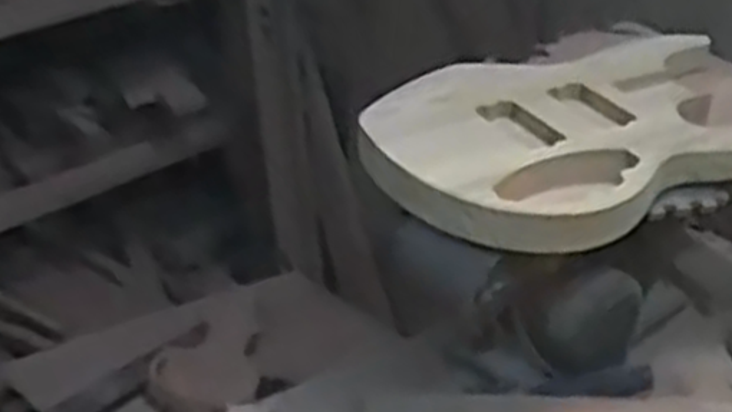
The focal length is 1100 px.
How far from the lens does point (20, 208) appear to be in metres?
1.733

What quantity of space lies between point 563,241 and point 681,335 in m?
0.438

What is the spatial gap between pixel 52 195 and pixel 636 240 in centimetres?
92.1

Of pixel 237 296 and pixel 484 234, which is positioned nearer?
pixel 484 234

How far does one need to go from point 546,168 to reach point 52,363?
97.6 centimetres

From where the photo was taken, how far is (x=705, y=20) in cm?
139.8

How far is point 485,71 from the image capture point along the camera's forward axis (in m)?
1.175

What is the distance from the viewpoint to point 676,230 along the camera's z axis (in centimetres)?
130.4

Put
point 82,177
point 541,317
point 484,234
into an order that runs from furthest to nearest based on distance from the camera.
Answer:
1. point 82,177
2. point 541,317
3. point 484,234

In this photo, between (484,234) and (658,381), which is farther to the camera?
(658,381)

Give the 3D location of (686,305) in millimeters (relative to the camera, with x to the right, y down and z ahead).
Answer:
(396, 122, 1334)

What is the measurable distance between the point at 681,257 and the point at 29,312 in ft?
3.771

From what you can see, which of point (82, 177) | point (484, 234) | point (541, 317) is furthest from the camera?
point (82, 177)

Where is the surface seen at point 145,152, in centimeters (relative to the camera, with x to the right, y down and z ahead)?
(-37.1, -8.9, 189.7)

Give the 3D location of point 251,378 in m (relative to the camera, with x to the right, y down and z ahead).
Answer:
(-0.176, 0.266, 1.706)

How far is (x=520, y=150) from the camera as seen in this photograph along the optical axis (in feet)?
3.524

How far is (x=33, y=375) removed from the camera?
170.3cm

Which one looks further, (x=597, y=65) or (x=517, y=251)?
(x=597, y=65)

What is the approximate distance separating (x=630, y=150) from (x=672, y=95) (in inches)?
6.21

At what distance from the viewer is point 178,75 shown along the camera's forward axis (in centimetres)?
181.8

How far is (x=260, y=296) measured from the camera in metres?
1.904

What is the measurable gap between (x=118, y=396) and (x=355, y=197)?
484 millimetres

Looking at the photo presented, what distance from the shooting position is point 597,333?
3.777 ft
